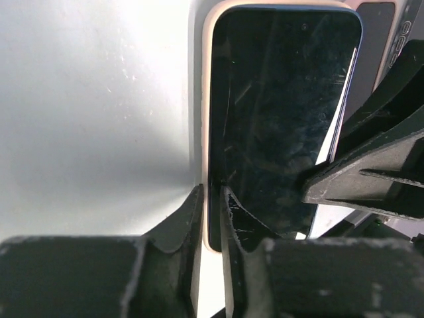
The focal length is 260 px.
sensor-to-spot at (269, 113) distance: 5.4 in
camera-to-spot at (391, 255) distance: 1.3 in
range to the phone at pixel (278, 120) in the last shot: 5.5 in
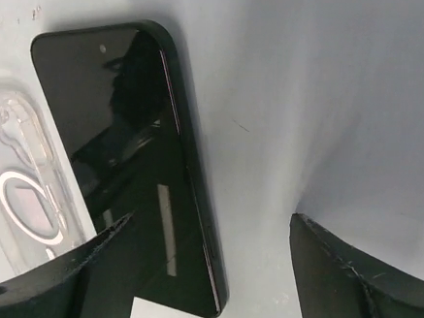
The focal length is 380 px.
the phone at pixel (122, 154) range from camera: 6.5 in
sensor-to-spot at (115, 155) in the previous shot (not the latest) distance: 4.5 in
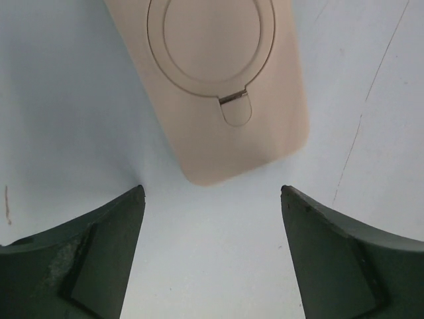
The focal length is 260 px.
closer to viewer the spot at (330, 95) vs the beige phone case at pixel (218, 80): the beige phone case at pixel (218, 80)
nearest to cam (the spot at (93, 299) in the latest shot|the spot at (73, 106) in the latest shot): the spot at (93, 299) in the latest shot
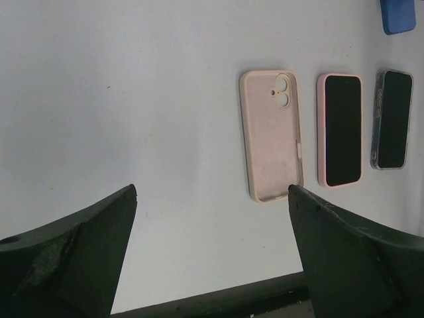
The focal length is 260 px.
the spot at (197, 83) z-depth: 10.4 in
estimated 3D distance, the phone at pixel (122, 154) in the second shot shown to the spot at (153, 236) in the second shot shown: 1.7 in
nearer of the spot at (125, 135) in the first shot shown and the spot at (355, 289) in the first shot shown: the spot at (355, 289) in the first shot shown
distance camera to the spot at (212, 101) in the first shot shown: 5.0 in
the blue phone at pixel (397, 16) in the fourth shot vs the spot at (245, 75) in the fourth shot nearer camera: the spot at (245, 75) in the fourth shot
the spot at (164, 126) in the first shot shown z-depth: 5.0 in
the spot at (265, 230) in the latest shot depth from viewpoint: 12.5 in
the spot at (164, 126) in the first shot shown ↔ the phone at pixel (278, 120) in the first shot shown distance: 2.4 in
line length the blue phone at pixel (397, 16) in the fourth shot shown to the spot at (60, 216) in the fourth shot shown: 20.0 in
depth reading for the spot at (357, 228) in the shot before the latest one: 3.4 in
